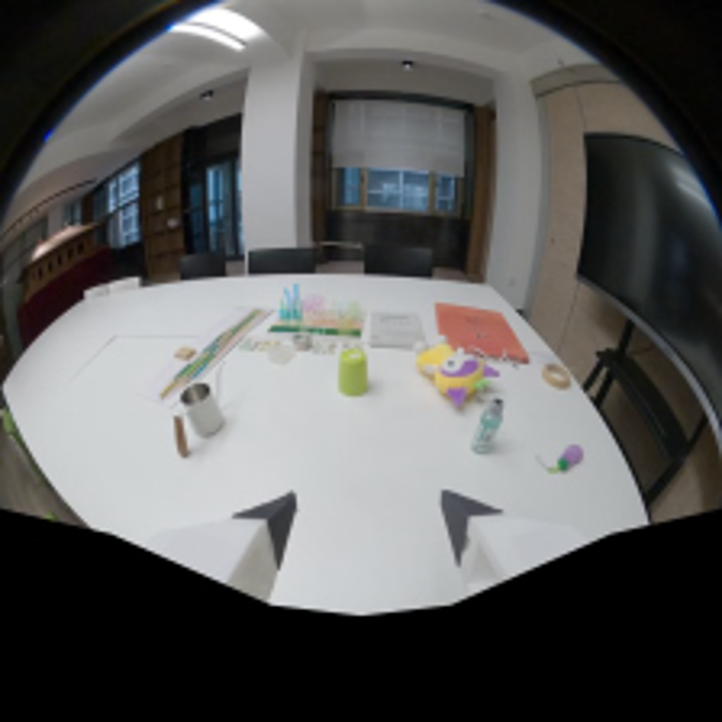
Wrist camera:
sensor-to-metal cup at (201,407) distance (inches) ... 19.1
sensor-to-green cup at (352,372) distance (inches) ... 24.0
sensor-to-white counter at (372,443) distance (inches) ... 20.7
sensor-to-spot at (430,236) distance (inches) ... 186.1
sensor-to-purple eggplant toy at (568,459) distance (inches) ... 16.7
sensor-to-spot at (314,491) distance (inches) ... 17.0
